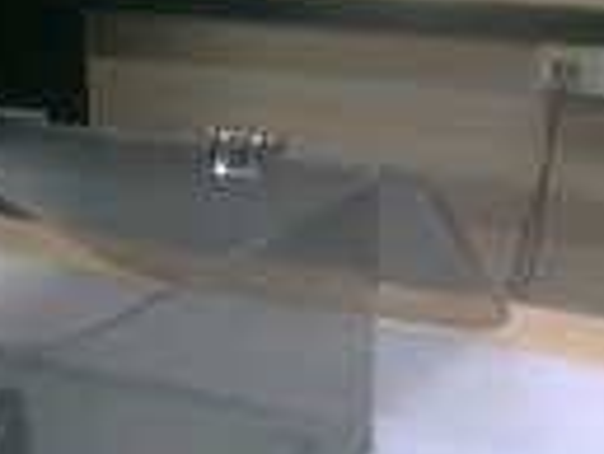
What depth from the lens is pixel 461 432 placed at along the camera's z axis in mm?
356

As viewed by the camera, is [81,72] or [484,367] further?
[81,72]

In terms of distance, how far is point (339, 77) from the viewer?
1645 millimetres

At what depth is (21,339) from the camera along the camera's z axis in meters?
0.444

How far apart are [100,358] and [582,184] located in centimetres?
137.4

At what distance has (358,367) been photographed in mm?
322

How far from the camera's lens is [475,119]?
1.552 m

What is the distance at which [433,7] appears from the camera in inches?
46.97

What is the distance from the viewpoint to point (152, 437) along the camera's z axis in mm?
228

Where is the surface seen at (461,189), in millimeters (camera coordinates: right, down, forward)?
(253, -57, 1597)

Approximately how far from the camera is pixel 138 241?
396 millimetres

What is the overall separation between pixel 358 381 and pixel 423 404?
0.064 meters

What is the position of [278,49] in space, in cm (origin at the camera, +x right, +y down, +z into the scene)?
(-3.0, -27.8, 168.0)

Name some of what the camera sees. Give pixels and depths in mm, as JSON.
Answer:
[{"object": "lid", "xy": [217, 198], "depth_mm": 372}]

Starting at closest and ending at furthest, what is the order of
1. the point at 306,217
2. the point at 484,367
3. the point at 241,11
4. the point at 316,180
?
the point at 306,217 → the point at 316,180 → the point at 484,367 → the point at 241,11

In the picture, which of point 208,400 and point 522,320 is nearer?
point 208,400
